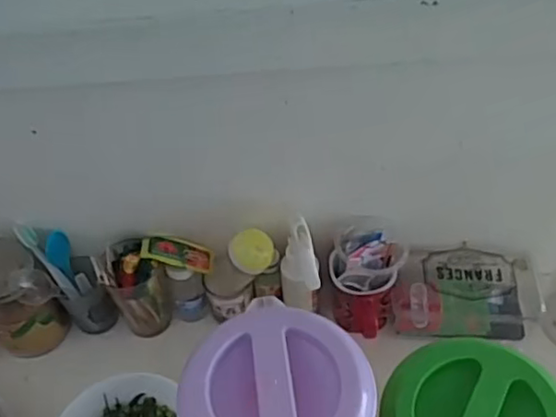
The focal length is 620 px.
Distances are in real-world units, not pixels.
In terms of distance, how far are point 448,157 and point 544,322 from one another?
0.21 meters

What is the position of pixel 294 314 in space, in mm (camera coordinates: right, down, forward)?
(12, 74, 437)

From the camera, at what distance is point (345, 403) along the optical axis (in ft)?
1.28

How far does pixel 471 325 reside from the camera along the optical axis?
2.147ft

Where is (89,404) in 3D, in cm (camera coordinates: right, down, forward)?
(-18.1, 18.9, 59.3)

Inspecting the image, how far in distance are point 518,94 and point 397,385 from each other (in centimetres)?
36.0

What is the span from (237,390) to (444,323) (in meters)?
0.33

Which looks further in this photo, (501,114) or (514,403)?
(501,114)

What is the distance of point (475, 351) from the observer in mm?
487

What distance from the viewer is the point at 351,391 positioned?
0.40m

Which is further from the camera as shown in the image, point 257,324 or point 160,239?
point 160,239

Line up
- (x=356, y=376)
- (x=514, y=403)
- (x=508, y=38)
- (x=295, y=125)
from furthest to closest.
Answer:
(x=295, y=125)
(x=508, y=38)
(x=514, y=403)
(x=356, y=376)

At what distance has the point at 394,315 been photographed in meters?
0.66

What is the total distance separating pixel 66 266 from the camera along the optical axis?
65.5 cm

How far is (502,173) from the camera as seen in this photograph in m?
0.69

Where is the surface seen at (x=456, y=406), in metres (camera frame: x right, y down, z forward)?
(0.132, 0.146, 0.463)

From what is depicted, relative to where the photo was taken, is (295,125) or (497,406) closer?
(497,406)

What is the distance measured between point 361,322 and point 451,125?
25.4cm

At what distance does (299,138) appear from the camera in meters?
0.77

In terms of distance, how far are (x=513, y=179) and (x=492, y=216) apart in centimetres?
4.6

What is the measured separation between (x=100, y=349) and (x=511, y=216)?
0.47 meters

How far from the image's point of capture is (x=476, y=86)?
69.6 centimetres

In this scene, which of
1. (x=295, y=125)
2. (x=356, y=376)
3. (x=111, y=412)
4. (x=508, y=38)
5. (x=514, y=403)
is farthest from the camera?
(x=295, y=125)
